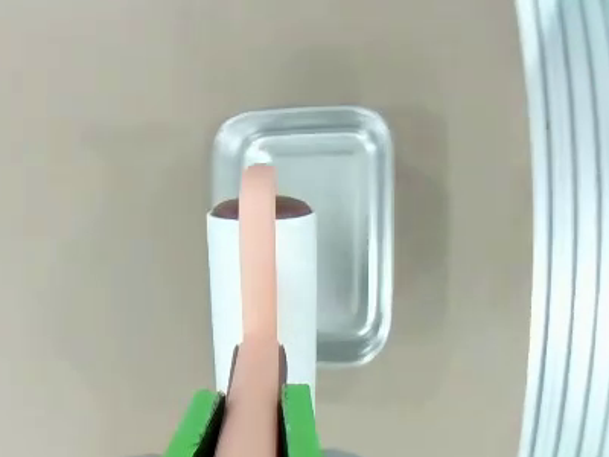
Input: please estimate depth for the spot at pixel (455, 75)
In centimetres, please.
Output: around 43 centimetres
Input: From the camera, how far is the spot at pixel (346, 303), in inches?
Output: around 16 inches
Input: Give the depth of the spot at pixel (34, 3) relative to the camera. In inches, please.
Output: around 19 inches
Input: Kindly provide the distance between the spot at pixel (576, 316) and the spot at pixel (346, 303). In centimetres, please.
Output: around 31 centimetres
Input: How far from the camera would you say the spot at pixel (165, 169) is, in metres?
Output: around 0.46 metres
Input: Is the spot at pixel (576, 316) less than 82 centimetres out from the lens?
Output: yep
